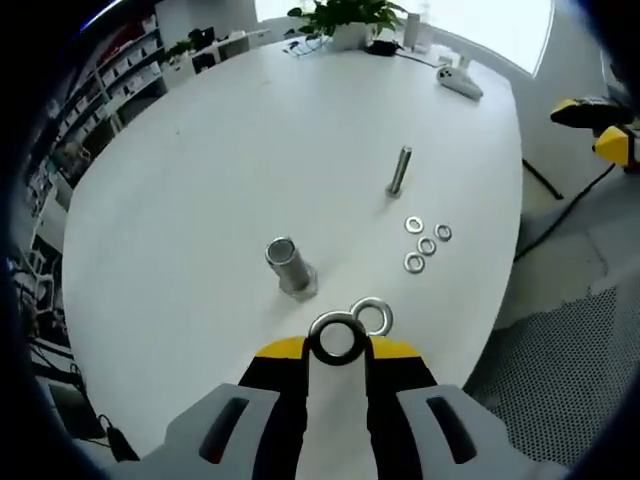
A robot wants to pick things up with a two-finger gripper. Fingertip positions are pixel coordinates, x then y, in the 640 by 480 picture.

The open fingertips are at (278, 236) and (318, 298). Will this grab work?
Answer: Yes

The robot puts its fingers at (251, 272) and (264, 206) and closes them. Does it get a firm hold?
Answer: No

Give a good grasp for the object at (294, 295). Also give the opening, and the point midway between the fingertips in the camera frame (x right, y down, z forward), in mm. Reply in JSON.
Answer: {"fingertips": [[270, 289], [315, 257]], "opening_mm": 38, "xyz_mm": [-28, 20, 141]}

